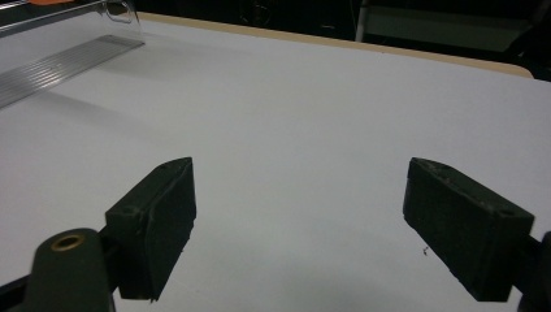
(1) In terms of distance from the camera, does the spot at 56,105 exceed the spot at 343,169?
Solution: Yes.
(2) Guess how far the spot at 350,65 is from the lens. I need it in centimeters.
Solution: 37.2 centimeters.
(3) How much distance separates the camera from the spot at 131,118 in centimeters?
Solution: 28.9 centimeters.
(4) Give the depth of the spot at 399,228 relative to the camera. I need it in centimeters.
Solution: 18.7 centimeters.
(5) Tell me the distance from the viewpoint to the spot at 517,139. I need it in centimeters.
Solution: 25.2 centimeters.
